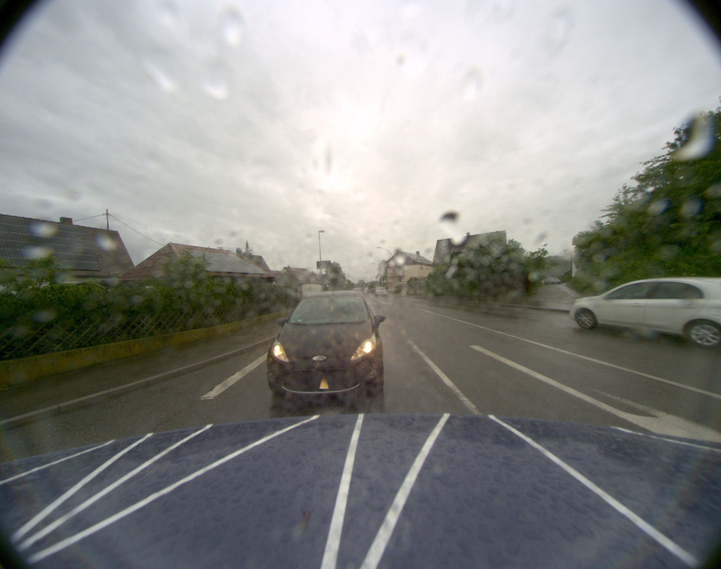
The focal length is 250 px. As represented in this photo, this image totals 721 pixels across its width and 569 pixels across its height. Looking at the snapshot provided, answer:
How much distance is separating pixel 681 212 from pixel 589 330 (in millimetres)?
9793

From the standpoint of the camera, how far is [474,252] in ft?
68.6

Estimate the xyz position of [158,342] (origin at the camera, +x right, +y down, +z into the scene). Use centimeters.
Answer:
(-521, 143, 649)

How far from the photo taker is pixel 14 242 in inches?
743

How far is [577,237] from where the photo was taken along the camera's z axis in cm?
2603

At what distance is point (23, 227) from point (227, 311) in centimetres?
2539

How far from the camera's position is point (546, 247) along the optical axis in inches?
1545

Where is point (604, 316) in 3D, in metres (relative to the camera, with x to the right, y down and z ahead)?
(6.97, 0.83, 7.27)

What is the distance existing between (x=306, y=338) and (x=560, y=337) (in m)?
7.46

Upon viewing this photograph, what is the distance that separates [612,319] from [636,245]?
17084mm

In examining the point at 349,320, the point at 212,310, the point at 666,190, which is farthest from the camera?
the point at 666,190

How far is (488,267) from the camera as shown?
70.2ft

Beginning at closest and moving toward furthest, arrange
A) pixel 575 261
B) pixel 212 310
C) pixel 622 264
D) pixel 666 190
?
pixel 212 310
pixel 666 190
pixel 622 264
pixel 575 261

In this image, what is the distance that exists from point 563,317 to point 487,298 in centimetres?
1008

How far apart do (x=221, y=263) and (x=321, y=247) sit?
11908 millimetres

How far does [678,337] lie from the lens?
5.71 m

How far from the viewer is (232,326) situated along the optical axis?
29.4 ft

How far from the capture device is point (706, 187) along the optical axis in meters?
10.3

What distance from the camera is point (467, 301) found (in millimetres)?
20234

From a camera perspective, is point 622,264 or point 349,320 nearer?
point 349,320

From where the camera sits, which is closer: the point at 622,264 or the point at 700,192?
the point at 700,192

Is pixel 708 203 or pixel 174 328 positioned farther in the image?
pixel 708 203

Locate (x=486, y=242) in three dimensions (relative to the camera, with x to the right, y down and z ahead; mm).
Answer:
(10246, -3641, 20823)
